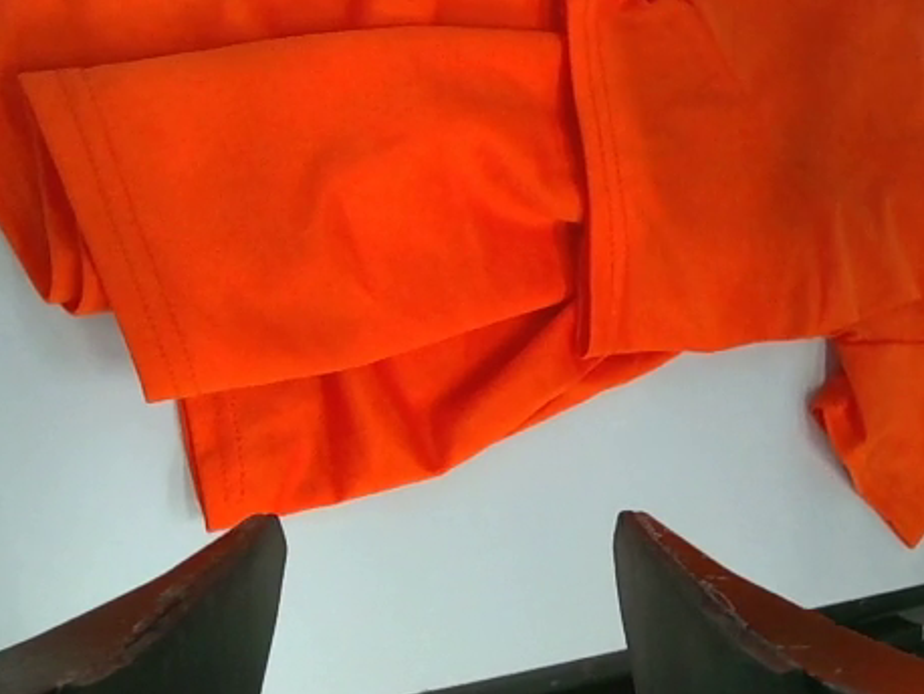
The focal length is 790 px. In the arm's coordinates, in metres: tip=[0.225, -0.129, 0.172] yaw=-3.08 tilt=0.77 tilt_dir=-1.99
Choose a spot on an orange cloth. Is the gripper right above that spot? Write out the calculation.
Orange cloth: at (392, 200)
Spot straight below the gripper: (271, 393)
Gap right in the picture ≈ 0.044 m
Gap up in the picture ≈ 0.069 m
Picture right, in the arm's axes = (cos(yaw), sin(yaw)) = (cos(-3.08), sin(-3.08)) = (-0.998, -0.062)
Picture up, in the arm's axes = (-sin(yaw), cos(yaw)) = (0.062, -0.998)
Move = gap right × picture right + gap up × picture up = 0.044 × (-0.998, -0.062) + 0.069 × (0.062, -0.998) = (-0.040, -0.072) m
Goal = tip + move = (0.225, -0.129) + (-0.040, -0.072) = (0.185, -0.201) m
Length of the move = √((-0.040)² + (-0.072)²) = 0.082 m
Lined up (within 0.02 m)? 0.082 ≥ 0.02, so no
